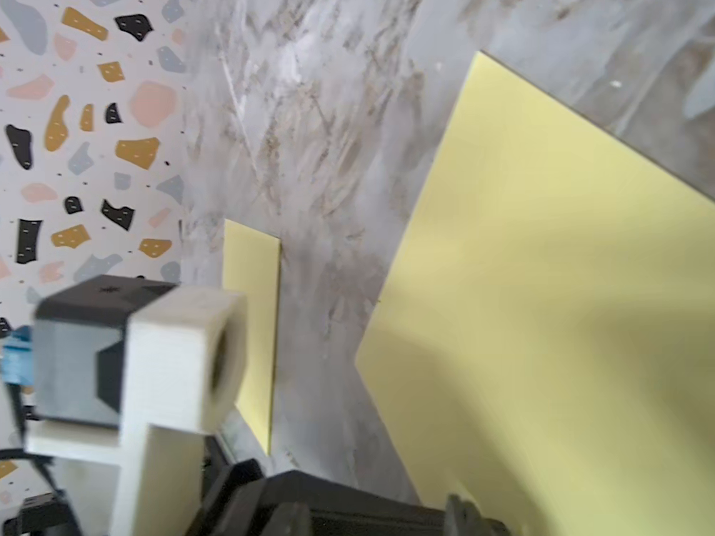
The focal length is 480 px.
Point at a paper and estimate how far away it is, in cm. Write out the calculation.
Pixel: (252, 249)
Opposite edges: (247, 424), (252, 230)
Apparent size = √((252 - 247)² + (424 - 230)²) = 194 px
Physical size ≈ 14.3 cm
Distance = focal length · physical size / apparent size = 480 · 14.3 / 194 = 35.4 cm
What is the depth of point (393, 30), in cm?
20.9
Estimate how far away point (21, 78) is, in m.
0.579
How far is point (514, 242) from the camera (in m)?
0.152
